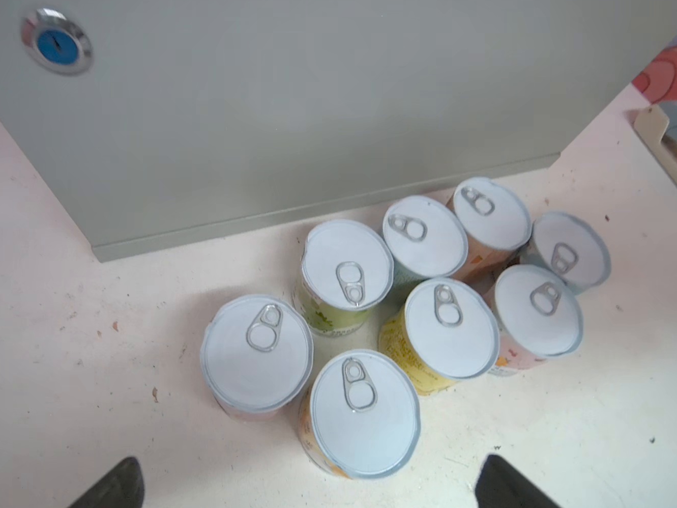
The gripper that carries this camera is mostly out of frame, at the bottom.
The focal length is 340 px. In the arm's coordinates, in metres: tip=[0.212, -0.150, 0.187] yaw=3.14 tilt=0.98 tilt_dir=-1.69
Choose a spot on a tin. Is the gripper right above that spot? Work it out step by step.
Tin: pixel (358, 409)
Spot straight below the gripper: (263, 483)
Gap right in the image: about 0.055 m
Gap up in the image: about 0.039 m
Image right, in the arm's axes = (cos(yaw), sin(yaw)) = (cos(3.14), sin(3.14)) = (-1.000, 0.002)
Image up, in the arm's axes = (-sin(yaw), cos(yaw)) = (-0.002, -1.000)
Move = gap right * image right + gap up * image up = 0.055 * (-1.000, 0.002) + 0.039 * (-0.002, -1.000) = (-0.055, -0.039) m
Goal = tip + move = (0.212, -0.150) + (-0.055, -0.039) = (0.157, -0.189) m
Distance to move = sqrt((-0.055)^2 + (-0.039)^2) = 0.067 m
Lined up (within 0.02 m)? 0.067 >= 0.02, so no
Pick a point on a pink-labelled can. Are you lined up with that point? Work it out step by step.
Pink-labelled can: pixel (531, 301)
Spot straight below the gripper: (263, 483)
Gap right in the image: about 0.206 m
Gap up in the image: about 0.120 m
Image right, in the arm's axes = (cos(yaw), sin(yaw)) = (cos(3.14), sin(3.14)) = (-1.000, 0.002)
Image up, in the arm's axes = (-sin(yaw), cos(yaw)) = (-0.002, -1.000)
Move = gap right * image right + gap up * image up = 0.206 * (-1.000, 0.002) + 0.120 * (-0.002, -1.000) = (-0.206, -0.120) m
Goal = tip + move = (0.212, -0.150) + (-0.206, -0.120) = (0.006, -0.270) m
Distance to move = sqrt((-0.206)^2 + (-0.120)^2) = 0.238 m
Lined up (within 0.02 m)? 0.238 >= 0.02, so no
